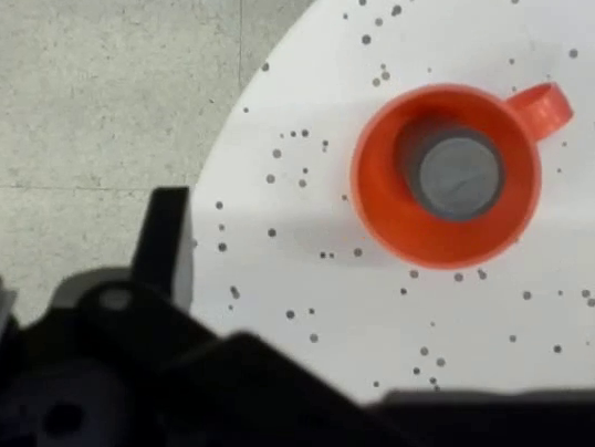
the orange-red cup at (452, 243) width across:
0.058 m
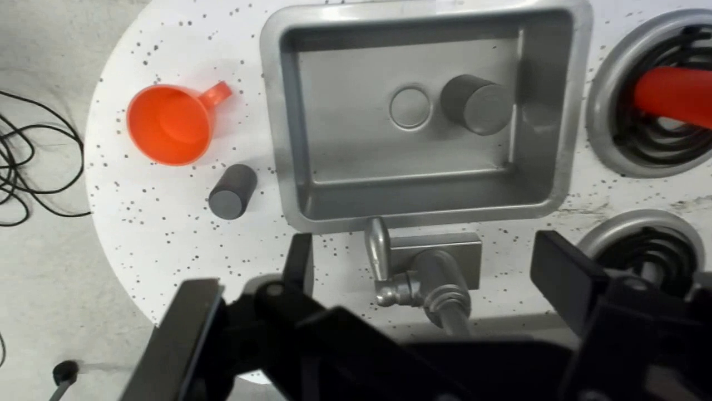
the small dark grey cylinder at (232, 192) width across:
0.025 m
